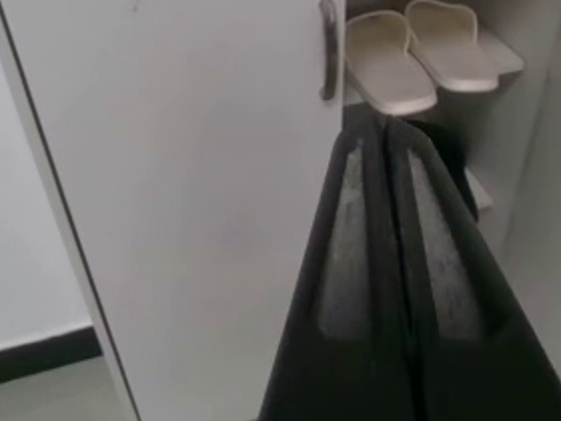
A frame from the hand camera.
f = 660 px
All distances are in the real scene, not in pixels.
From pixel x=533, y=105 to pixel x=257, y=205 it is 35 cm.
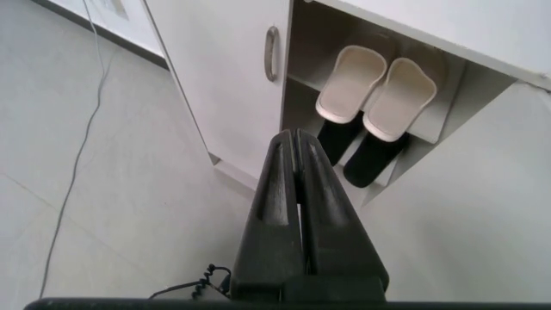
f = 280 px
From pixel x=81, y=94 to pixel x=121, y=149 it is 40 cm.
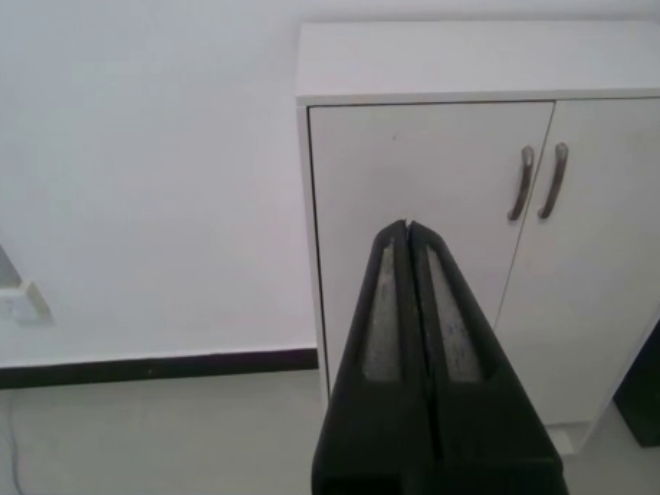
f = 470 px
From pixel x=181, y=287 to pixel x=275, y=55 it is 52 cm.
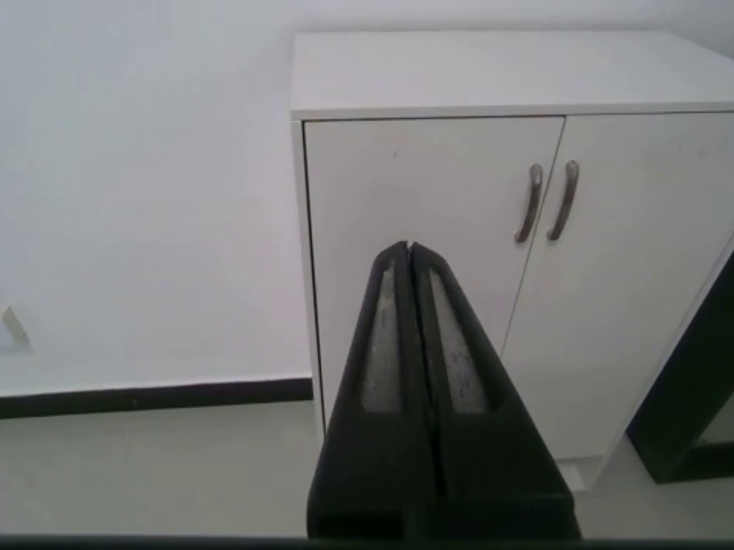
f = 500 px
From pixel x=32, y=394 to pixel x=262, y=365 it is 50 cm.
